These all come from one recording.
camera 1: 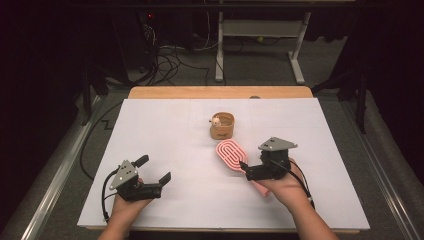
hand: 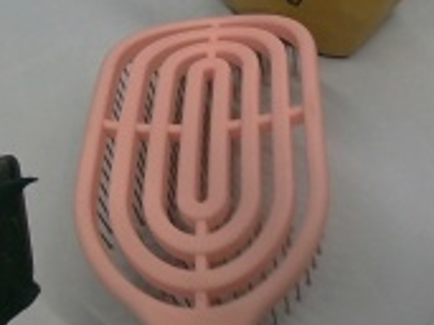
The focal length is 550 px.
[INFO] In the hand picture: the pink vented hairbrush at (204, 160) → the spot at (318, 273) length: 2 in
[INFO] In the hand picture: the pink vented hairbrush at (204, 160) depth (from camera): 7 in
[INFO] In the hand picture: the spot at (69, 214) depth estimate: 8 in
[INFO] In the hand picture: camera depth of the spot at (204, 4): 10 in
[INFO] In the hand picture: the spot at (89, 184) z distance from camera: 6 in
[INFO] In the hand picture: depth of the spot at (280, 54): 7 in
